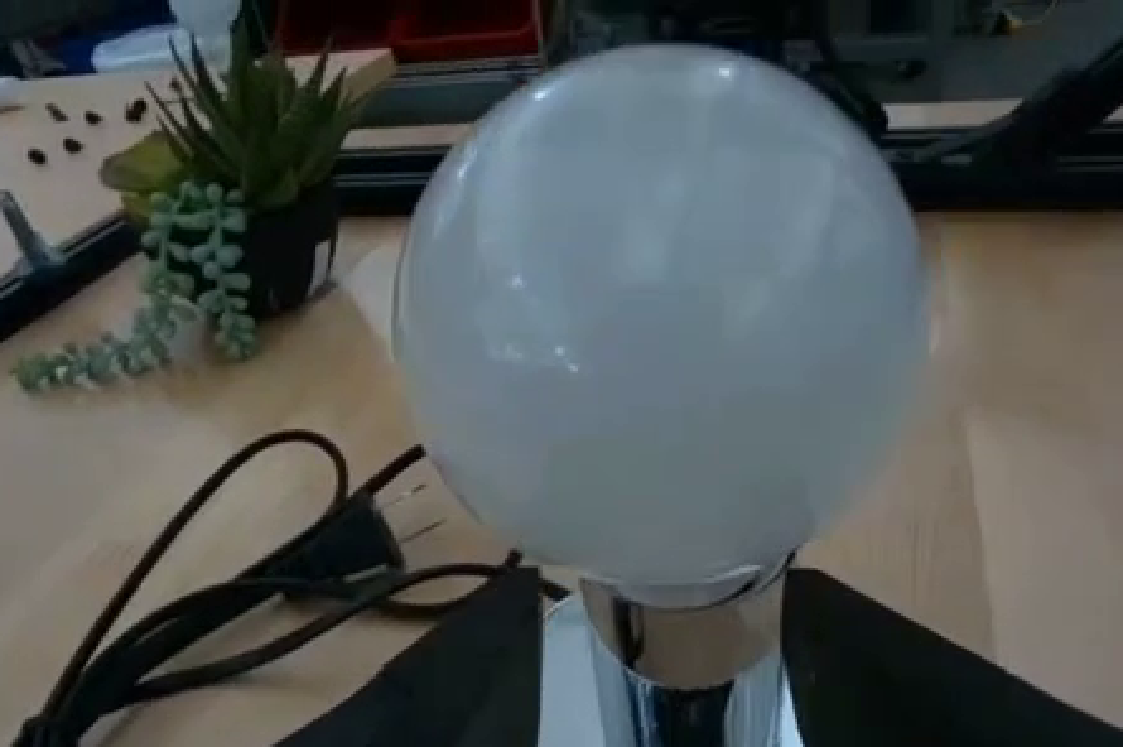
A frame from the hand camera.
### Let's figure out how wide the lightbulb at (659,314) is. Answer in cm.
5.4

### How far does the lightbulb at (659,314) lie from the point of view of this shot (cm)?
7.2

